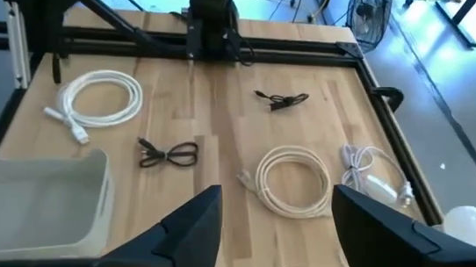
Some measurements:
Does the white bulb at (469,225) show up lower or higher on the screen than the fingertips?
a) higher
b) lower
b
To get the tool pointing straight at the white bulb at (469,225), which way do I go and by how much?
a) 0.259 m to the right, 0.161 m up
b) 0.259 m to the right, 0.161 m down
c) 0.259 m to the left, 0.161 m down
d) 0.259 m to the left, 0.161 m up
b
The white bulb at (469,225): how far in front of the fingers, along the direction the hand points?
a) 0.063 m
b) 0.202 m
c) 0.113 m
b
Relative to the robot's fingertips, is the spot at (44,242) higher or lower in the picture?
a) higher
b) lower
b
